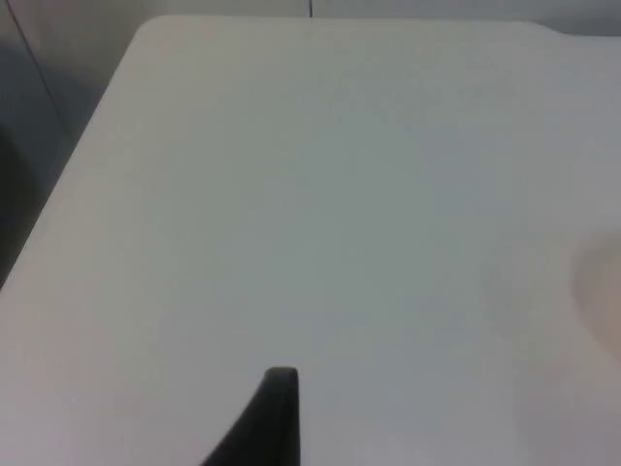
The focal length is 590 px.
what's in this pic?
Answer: A mostly empty pale tabletop seen from above, with a dark pointed shape at the bottom edge and a blurry beige shape at the right edge.
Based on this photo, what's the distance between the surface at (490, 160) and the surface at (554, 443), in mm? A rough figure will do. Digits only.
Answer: 274
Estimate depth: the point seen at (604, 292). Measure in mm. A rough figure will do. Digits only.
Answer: 470
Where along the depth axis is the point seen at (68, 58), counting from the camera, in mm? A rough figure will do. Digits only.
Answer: 817
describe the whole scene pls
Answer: A plain, light grey-white tabletop fills most of the view, with nothing clearly sitting in the middle of it. A dark pointed shape, probably part of the gripper, pokes in at the bottom, and a soft beige shape is cut off at the right edge. Grey surfaces show beyond the table at the top and left.
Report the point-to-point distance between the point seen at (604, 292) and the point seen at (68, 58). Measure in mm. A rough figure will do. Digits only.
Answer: 720
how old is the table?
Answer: Can't tell from a photo.
